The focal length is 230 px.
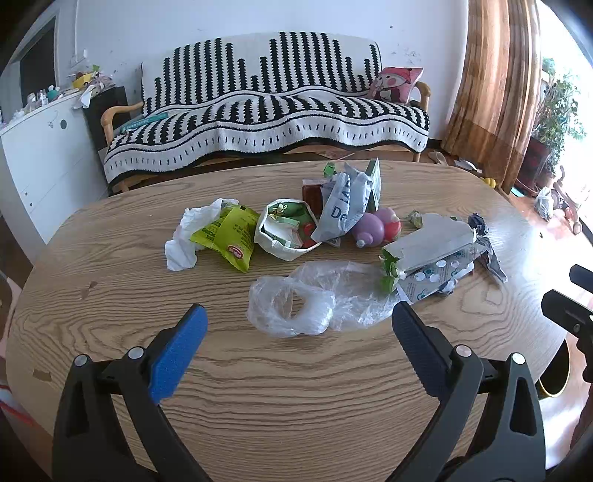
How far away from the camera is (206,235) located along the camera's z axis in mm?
249

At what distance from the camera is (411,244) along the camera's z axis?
0.681 feet

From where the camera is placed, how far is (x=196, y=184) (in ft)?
1.357

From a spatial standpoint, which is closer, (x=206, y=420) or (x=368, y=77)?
(x=206, y=420)

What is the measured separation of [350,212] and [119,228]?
39.3 cm

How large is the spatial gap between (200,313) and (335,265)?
0.170m

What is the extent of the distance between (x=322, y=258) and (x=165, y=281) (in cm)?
19.8

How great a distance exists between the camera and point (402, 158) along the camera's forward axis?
126.4 centimetres

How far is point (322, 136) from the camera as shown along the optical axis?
0.885 metres

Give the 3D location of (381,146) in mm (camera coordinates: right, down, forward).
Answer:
(414, -464, 1004)

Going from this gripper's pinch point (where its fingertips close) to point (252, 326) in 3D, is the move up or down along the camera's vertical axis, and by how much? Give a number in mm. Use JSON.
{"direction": "down", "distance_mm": 49}

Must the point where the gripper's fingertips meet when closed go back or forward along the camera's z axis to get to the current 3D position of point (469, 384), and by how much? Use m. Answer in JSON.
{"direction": "back", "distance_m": 0.085}

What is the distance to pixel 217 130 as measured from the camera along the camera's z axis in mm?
793

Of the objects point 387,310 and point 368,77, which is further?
point 368,77

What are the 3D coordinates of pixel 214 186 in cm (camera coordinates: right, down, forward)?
(-15.8, -10.3, 40.4)

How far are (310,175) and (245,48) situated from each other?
1.232 m

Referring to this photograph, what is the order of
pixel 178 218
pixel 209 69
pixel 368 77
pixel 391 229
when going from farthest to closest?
pixel 368 77
pixel 209 69
pixel 178 218
pixel 391 229

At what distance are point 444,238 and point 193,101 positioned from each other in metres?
1.415

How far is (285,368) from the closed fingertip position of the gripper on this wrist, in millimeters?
93

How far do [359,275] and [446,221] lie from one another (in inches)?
4.52

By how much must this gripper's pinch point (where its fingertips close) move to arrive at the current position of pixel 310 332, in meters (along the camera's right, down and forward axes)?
(0.012, 0.046, 0.058)

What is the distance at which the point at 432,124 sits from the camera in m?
1.722

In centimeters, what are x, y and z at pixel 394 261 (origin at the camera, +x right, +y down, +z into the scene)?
(9.4, 2.0, 20.7)

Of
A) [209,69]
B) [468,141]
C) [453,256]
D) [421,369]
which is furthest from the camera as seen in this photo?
[468,141]

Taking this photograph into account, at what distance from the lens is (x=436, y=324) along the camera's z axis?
0.662 feet

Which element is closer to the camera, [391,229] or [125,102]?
[391,229]

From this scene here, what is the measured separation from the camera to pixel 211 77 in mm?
1033
